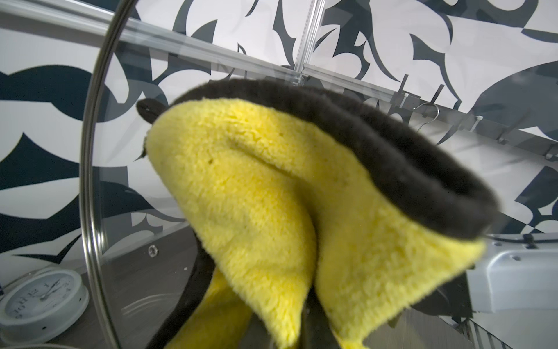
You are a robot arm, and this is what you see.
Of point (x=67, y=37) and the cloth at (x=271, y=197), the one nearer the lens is the cloth at (x=271, y=197).
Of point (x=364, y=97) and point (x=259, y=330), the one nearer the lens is point (x=259, y=330).
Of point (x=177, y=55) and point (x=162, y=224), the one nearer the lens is point (x=177, y=55).
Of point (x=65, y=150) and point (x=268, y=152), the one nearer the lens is point (x=268, y=152).
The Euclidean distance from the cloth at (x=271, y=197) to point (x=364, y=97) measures 589 millimeters.
